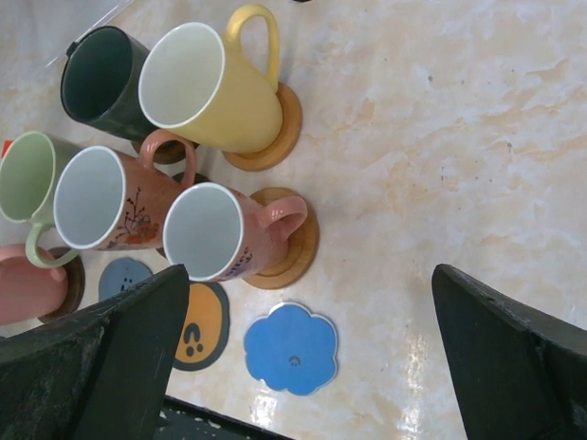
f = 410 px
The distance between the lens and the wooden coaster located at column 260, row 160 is 37.6 cm.
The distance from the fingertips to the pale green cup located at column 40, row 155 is 38.7 cm.
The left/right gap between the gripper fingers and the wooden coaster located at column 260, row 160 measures 5.1 cm to the left.
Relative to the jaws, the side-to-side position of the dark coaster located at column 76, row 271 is 27.3 cm to the left.
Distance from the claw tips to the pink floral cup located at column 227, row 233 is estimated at 17.4 cm.
